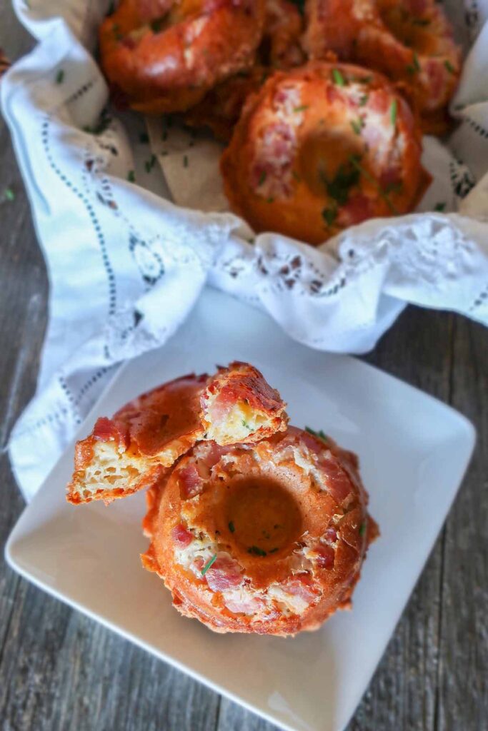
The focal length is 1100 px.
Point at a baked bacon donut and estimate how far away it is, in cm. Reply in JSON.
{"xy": [261, 532], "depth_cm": 41.2}
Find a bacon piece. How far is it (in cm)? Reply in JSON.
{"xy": [335, 478], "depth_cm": 40.0}
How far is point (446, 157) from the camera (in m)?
0.509
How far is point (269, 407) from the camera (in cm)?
34.3
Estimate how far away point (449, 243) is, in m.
0.442
